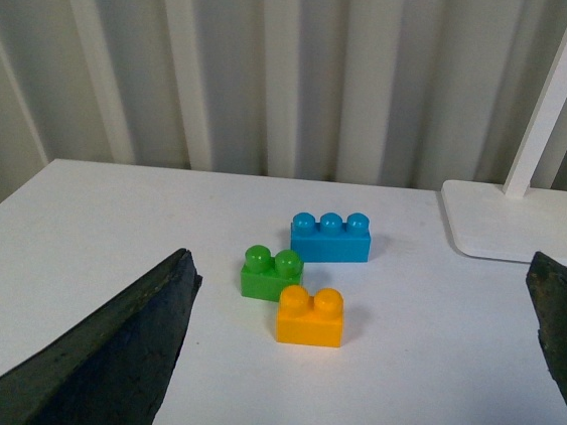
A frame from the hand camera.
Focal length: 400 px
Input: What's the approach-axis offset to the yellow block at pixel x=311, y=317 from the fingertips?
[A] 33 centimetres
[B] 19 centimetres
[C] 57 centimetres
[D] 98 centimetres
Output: B
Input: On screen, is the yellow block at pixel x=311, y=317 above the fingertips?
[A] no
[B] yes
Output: A
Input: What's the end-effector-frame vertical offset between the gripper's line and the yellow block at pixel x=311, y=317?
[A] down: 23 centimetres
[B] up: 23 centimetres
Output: A
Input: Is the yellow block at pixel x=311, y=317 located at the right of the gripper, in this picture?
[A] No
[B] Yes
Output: A
